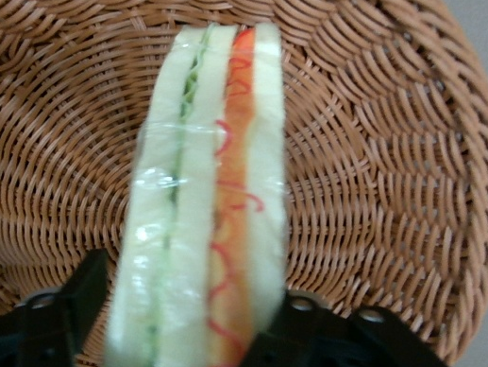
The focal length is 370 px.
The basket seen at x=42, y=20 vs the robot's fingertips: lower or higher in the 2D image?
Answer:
higher
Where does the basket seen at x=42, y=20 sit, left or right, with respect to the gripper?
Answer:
left
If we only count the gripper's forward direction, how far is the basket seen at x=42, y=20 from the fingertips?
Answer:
around 2.0cm
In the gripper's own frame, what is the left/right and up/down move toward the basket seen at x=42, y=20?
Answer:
left: 6.3cm; up: 10.8cm
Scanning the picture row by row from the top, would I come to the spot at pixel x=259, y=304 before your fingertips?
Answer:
no
